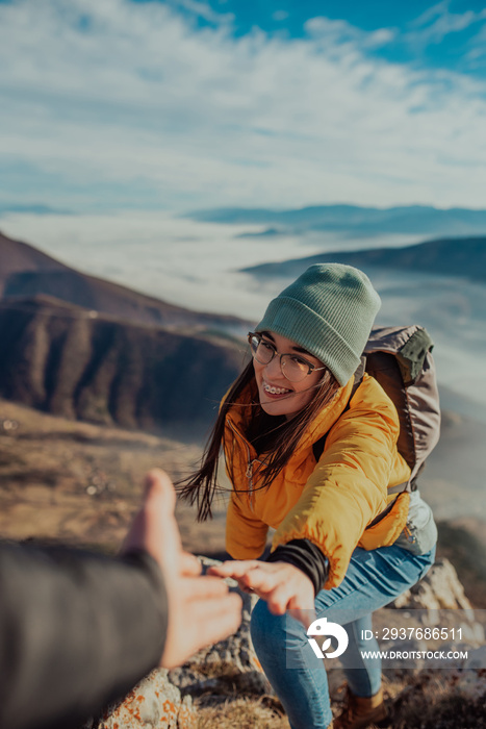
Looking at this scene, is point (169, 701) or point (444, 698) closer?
point (169, 701)

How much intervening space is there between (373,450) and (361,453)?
8 cm

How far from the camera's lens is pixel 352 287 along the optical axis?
2.76m

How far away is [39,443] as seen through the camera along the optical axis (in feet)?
235

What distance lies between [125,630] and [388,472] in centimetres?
147

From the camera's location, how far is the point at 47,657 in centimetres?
103

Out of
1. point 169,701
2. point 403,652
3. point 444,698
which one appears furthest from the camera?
point 403,652

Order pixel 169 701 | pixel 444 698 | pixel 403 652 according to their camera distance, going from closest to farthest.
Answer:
pixel 169 701 → pixel 444 698 → pixel 403 652

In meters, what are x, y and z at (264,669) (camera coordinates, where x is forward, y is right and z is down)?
(2.55, 0.11, 1.53)

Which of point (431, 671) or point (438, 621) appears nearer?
point (431, 671)

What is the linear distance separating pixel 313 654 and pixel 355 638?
2.67 feet

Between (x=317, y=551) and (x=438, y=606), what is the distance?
5.79m

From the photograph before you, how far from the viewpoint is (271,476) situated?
2.67 metres

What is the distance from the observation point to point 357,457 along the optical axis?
221 cm

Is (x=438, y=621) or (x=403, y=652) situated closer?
(x=403, y=652)

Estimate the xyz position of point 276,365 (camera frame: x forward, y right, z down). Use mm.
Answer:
(2686, 177, 3)

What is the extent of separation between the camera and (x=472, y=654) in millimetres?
4500

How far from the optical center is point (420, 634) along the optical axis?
5438 mm

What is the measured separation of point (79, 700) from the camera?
1.08m

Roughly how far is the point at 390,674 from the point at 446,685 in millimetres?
586

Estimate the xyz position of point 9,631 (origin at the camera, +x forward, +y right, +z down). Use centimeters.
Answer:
(100, -46, 53)

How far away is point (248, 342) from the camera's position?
9.65 ft

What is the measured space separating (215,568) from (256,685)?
3.40m
